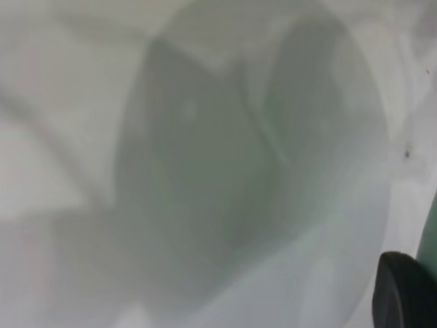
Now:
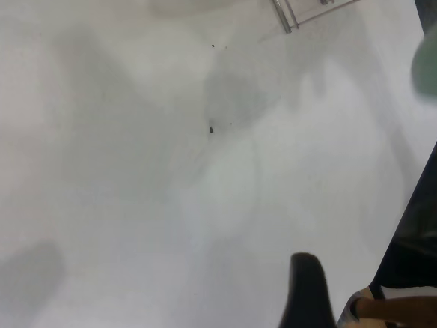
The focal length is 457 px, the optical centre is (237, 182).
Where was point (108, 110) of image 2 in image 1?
[338, 109]
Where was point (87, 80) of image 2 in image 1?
[330, 74]
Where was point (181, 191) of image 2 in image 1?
[370, 209]
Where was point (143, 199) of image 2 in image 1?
[341, 207]
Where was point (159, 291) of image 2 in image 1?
[331, 306]
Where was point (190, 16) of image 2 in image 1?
[417, 35]
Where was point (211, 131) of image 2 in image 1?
[407, 155]
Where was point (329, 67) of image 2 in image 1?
out of view
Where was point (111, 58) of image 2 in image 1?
[352, 58]
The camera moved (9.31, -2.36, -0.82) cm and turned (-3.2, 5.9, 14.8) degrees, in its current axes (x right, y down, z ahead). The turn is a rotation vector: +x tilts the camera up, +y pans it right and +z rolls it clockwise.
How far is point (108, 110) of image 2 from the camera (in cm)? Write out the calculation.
Same point in image 1: (338, 109)
Lens distortion: small
Corrected for the turn = (338, 109) rotated by (3.2, -5.9, -14.8) degrees = (266, 67)
Parallax in x = 266 - 108 = 158 px
Pixels from centre = 266 - 237 = 29 px
Depth = (focal length * move right - pixels from centre * move ahead) / parallax = (457 * 9.31 - 29 * (-0.82)) / 158 = (4254.67 - (-23.78)) / 158 = 4278.45 / 158 = 27.1 cm
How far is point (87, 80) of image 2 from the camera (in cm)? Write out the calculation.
Same point in image 1: (330, 74)
Lens distortion: small
Corrected for the turn = (330, 74) rotated by (3.2, -5.9, -14.8) degrees = (250, 34)
Parallax in x = 250 - 87 = 163 px
Pixels from centre = 250 - 237 = 13 px
Depth = (focal length * move right - pixels from centre * move ahead) / parallax = (457 * 9.31 - 13 * (-0.82)) / 163 = (4254.67 - (-10.66)) / 163 = 4265.33 / 163 = 26.2 cm
